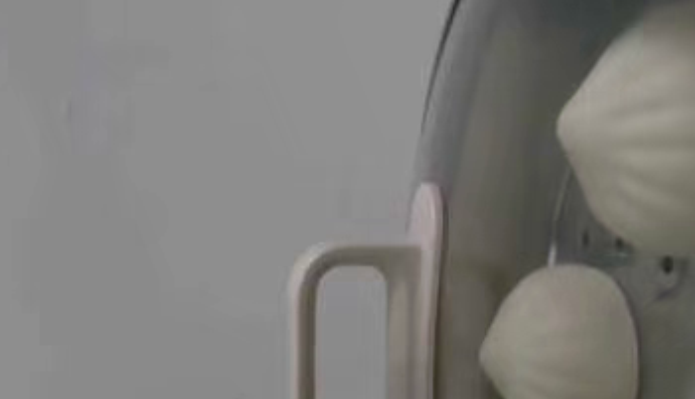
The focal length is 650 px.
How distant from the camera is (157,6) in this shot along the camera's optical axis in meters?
0.505

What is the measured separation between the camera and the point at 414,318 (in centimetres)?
24.0

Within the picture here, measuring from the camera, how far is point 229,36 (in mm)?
509

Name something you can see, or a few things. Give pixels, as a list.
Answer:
- glass cover [481, 199]

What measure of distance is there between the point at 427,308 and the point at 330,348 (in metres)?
0.273

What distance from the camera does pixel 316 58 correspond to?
0.516m

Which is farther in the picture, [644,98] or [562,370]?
[562,370]

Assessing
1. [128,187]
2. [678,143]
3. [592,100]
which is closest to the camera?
[678,143]

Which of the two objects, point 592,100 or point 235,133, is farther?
point 235,133

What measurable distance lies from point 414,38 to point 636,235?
32.9cm

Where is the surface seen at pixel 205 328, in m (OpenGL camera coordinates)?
(-0.109, -0.099, -0.487)

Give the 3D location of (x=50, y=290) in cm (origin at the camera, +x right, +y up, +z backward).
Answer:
(-22.8, -6.9, -47.4)

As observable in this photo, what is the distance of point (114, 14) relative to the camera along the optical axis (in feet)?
1.642

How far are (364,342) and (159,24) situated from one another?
291mm

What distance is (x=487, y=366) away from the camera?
29.5 cm

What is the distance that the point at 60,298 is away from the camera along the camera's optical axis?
475 mm

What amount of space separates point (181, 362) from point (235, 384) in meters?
0.045

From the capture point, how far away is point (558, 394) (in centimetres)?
26.0
